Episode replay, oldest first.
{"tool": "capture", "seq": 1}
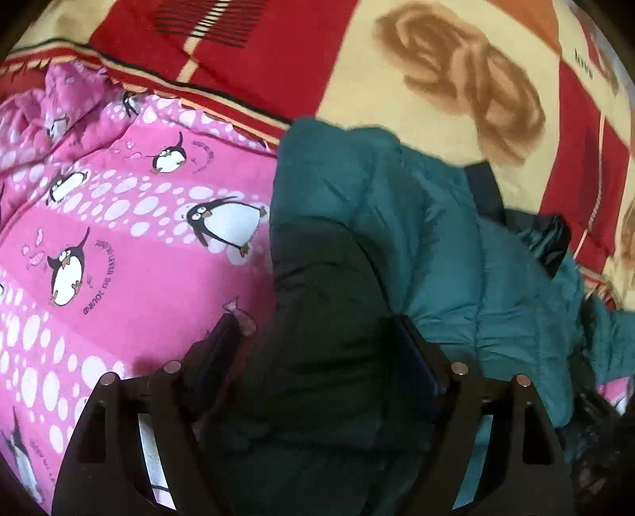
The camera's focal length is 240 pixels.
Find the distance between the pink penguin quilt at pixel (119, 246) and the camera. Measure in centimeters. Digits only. 11.9
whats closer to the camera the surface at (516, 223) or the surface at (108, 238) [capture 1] surface at (108, 238)
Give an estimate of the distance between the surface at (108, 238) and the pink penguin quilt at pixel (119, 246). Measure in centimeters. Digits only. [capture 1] 1.5
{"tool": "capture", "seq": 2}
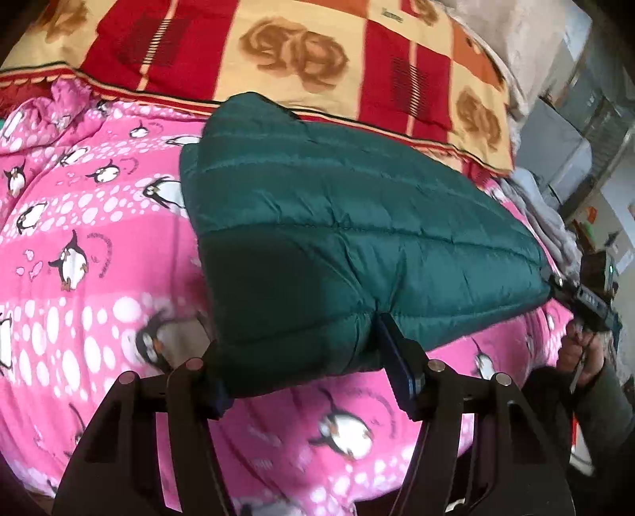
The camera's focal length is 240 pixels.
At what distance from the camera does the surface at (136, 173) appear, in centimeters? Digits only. 20.2
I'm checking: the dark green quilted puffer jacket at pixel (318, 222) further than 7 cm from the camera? yes
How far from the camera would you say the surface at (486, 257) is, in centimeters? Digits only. 14.0
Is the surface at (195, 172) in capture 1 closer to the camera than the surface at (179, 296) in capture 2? no
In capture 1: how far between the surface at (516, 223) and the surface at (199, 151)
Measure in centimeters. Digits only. 32.9
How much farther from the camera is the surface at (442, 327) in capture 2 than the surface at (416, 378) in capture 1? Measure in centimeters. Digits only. 5.0
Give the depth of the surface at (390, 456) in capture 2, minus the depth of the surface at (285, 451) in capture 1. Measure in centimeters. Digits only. 7.4
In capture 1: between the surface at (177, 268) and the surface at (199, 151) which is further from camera surface at (199, 151)
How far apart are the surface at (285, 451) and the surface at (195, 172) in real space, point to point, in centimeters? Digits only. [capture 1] 20.6
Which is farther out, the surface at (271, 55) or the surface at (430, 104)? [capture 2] surface at (430, 104)
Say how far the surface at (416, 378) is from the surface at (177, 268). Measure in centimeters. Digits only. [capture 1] 12.7
